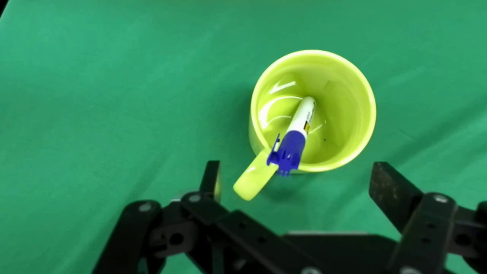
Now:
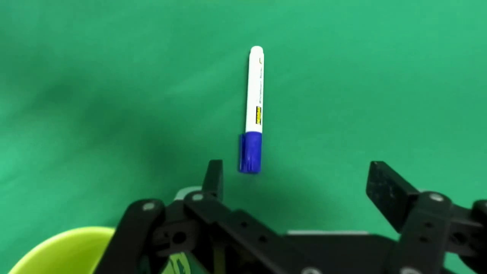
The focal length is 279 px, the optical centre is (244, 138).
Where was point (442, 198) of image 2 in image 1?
on the gripper
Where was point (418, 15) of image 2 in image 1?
out of view
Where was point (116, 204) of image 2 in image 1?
[251, 72]
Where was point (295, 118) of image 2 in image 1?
out of view
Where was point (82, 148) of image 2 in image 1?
[204, 37]
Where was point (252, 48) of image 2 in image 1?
out of view
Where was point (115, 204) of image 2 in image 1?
[250, 72]
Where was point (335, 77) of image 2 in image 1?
out of view
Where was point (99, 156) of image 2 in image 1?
[221, 39]
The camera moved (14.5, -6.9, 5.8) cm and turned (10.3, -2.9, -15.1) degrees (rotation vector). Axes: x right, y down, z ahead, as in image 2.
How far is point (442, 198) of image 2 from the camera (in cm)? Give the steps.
Same point in image 1: it moves with the camera, so can't triangulate
Depth by eye ≈ 11.5 cm
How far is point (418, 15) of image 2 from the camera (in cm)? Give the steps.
Same point in image 1: out of view, so can't triangulate
Depth by eye ≈ 33.2 cm
